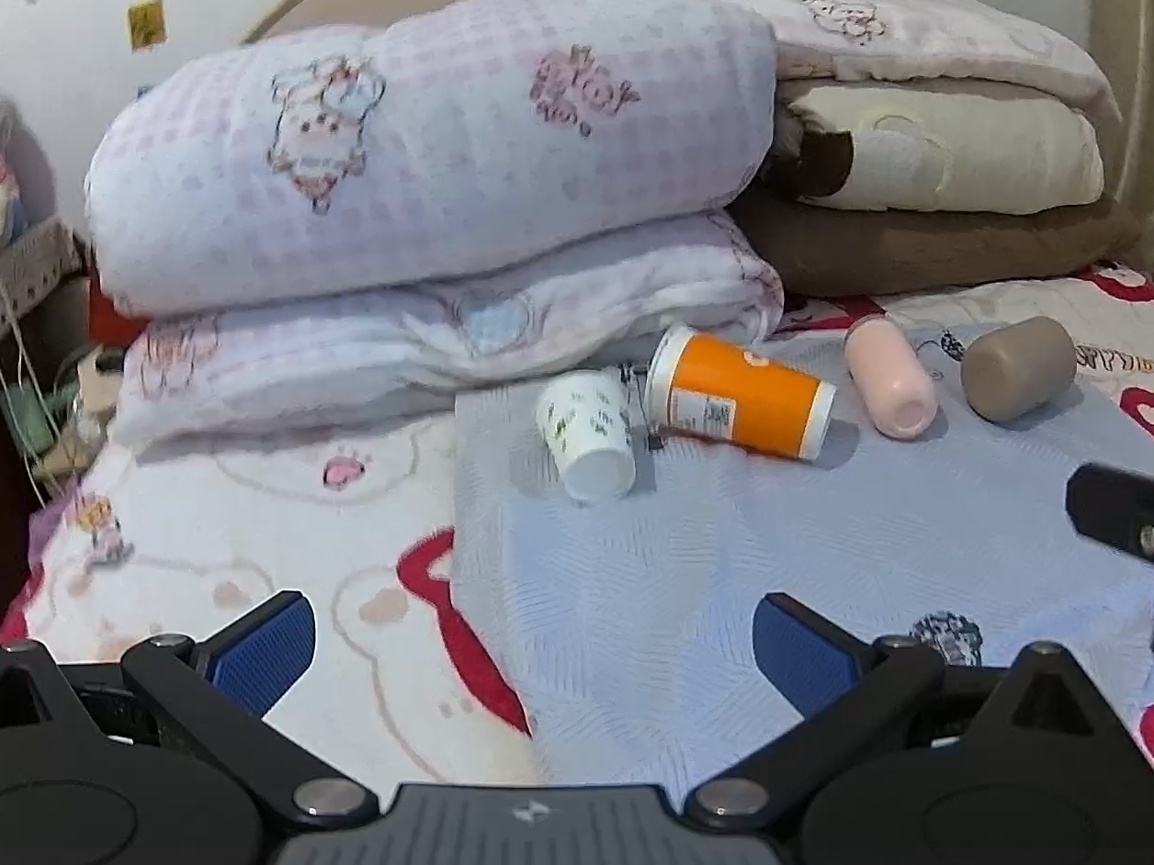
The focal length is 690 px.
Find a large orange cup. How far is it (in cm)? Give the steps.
Position in the image: (709, 387)
Opposite edges: (728, 441), (749, 351)
Span in pixels = sqrt((749 - 728)^2 + (441 - 351)^2) = 92 px
Real span: about 6.9 cm
Distance = focal length * real span / span in pixels = 690 * 6.9 / 92 = 51.8 cm
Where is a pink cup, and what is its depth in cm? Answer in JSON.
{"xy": [893, 383], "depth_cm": 48.1}
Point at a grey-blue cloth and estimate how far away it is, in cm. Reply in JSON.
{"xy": [612, 615], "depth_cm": 40.8}
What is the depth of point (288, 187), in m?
0.50
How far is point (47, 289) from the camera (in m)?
1.07
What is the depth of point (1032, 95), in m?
0.61
